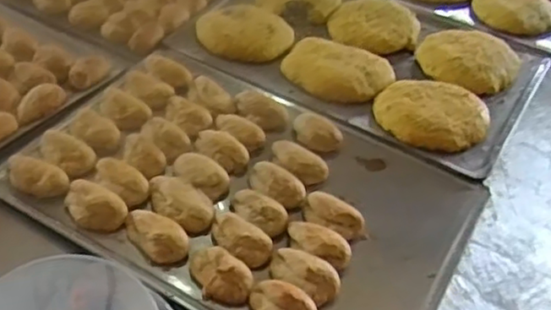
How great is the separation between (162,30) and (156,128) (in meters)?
0.22

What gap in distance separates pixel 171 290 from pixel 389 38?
0.52 meters

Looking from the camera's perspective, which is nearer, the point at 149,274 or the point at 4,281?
the point at 4,281

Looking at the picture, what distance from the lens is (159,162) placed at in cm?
71.1

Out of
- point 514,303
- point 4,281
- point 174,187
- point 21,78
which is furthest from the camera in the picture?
point 514,303

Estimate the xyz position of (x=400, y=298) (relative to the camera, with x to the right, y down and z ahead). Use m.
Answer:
(0.115, 0.135, 0.640)

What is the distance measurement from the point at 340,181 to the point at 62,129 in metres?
0.33

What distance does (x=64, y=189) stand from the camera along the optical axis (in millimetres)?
663

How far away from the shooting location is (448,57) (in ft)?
3.05

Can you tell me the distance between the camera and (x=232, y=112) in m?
0.81

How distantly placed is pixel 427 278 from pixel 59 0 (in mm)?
639

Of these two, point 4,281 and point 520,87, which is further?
point 520,87

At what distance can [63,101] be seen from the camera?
768 millimetres

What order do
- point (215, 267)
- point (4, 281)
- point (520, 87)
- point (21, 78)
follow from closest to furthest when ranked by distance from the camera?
point (4, 281) → point (215, 267) → point (21, 78) → point (520, 87)

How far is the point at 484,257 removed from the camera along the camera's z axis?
1.95 metres

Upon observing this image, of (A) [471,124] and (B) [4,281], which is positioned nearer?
(B) [4,281]

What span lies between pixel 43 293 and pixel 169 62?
17.05 inches

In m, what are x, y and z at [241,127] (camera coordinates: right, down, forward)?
(-0.041, -0.031, 0.763)

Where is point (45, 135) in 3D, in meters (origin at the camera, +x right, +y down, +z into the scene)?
(-0.259, -0.022, 0.713)

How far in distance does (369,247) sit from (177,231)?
0.20 meters

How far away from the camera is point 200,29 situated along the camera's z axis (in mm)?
924

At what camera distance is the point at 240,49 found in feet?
2.96

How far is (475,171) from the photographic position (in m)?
0.78
